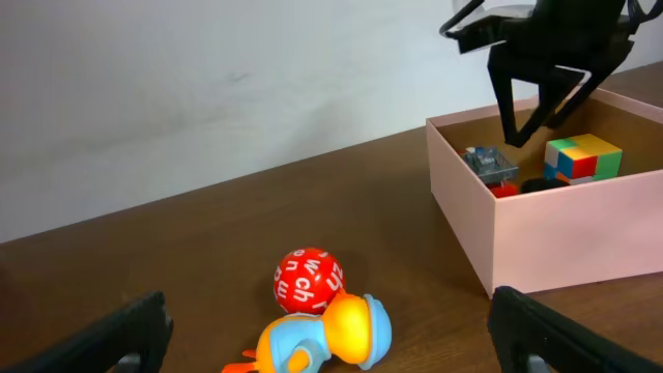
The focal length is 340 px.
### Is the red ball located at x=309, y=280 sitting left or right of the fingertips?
Left.

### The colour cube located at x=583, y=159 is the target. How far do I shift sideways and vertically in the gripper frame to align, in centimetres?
Right: 25.3 centimetres, down: 5.0 centimetres.

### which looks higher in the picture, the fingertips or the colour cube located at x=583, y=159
The colour cube located at x=583, y=159.

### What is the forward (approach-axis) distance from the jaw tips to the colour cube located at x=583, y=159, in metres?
Approximately 0.243 metres.

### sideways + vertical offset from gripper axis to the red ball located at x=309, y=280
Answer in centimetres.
Left: 1.8 centimetres, down: 11.6 centimetres.

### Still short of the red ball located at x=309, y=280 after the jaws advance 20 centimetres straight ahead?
No.

